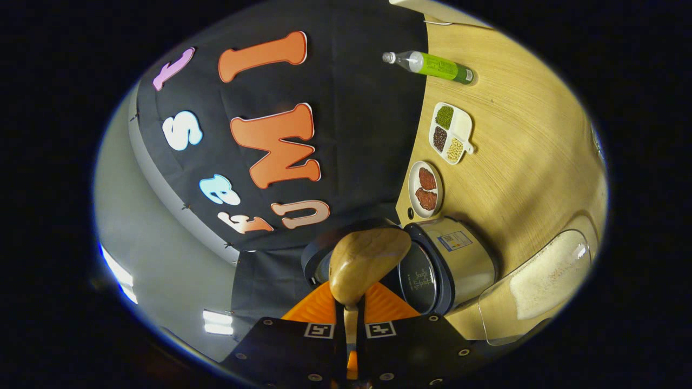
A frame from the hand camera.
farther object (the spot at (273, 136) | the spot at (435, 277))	The spot at (273, 136).
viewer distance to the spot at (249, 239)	1015 millimeters.
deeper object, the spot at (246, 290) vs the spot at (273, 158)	The spot at (246, 290).
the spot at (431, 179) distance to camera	519 millimeters.
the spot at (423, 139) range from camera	557 millimeters.
